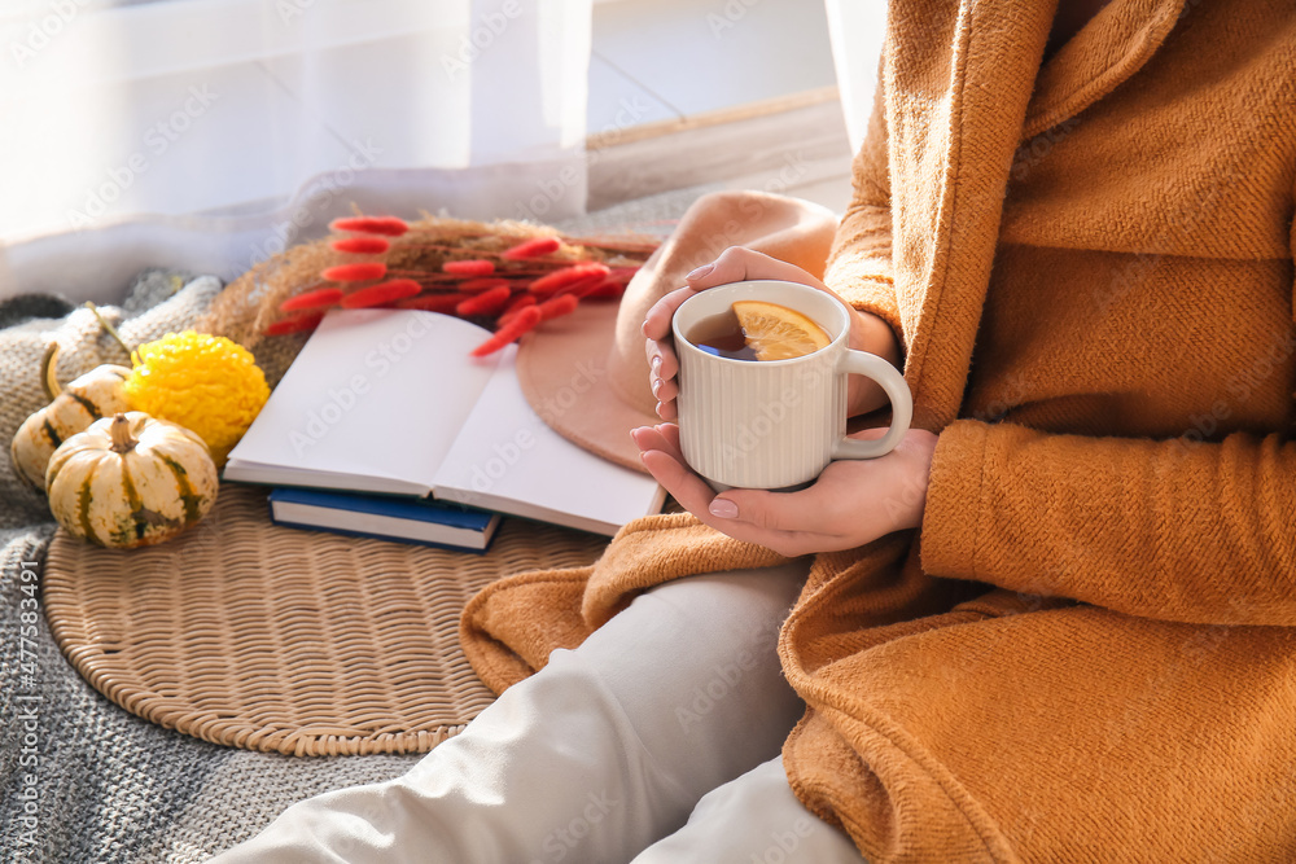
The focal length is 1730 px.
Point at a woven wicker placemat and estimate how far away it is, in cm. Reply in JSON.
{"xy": [285, 628], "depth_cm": 109.3}
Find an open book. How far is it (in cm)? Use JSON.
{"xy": [427, 426], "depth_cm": 117.3}
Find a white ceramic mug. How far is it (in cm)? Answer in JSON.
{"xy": [775, 397], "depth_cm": 83.5}
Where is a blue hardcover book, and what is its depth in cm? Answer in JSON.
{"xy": [384, 517], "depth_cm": 114.7}
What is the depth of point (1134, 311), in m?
0.863
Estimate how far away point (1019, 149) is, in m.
0.894
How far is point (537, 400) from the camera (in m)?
1.191
